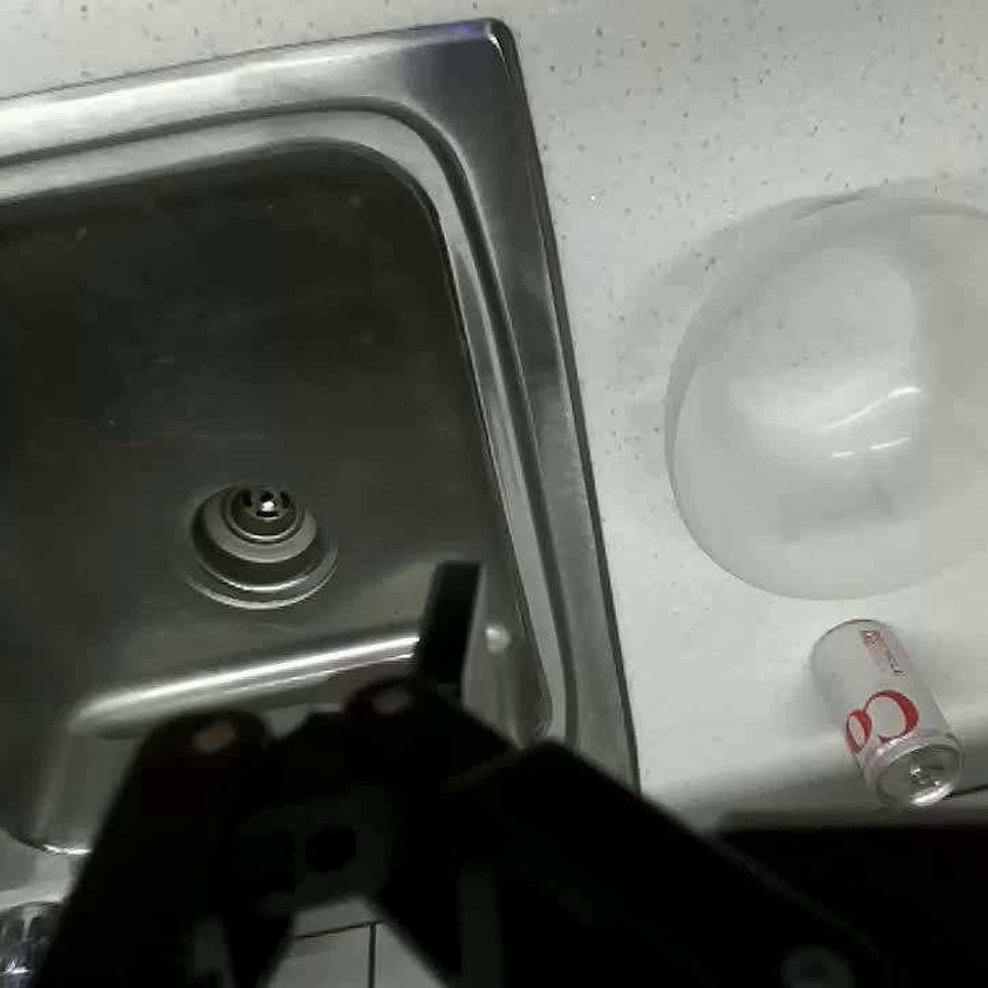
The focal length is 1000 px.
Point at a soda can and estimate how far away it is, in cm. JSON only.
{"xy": [880, 708], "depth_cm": 59.0}
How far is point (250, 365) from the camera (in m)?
0.599
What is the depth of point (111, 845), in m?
0.091
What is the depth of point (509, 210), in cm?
45.5
